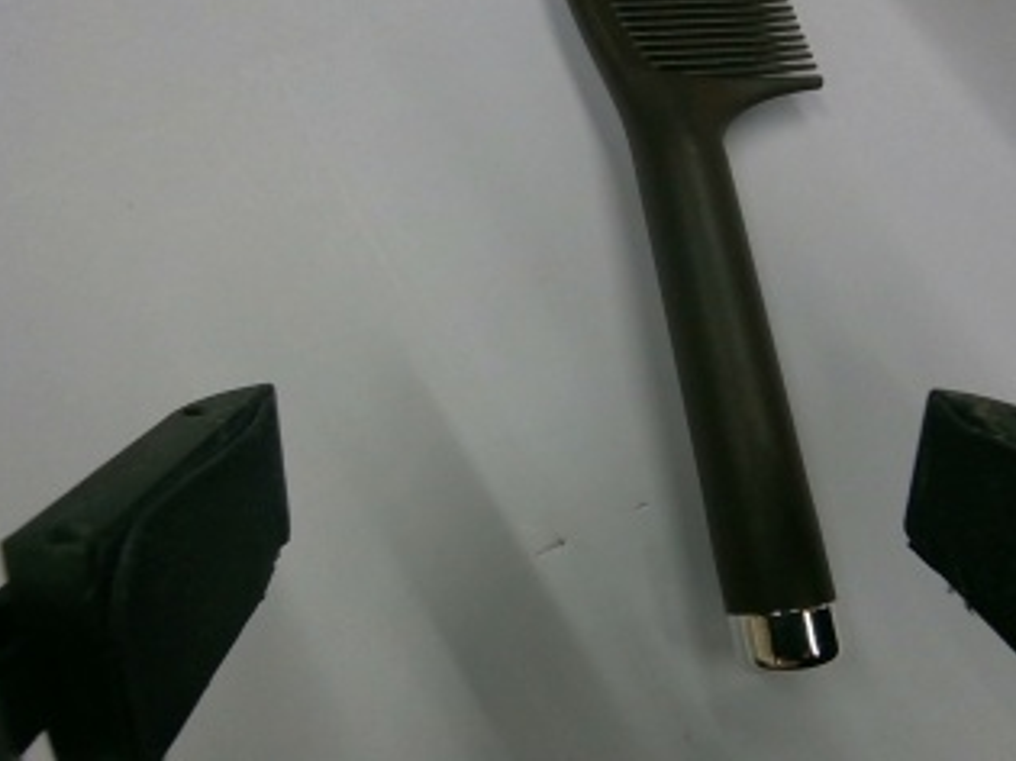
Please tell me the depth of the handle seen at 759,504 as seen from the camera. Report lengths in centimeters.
About 12.7 cm
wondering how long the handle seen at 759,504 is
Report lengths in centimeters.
About 9.4 cm
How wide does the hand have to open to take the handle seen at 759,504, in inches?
About 0.7 in
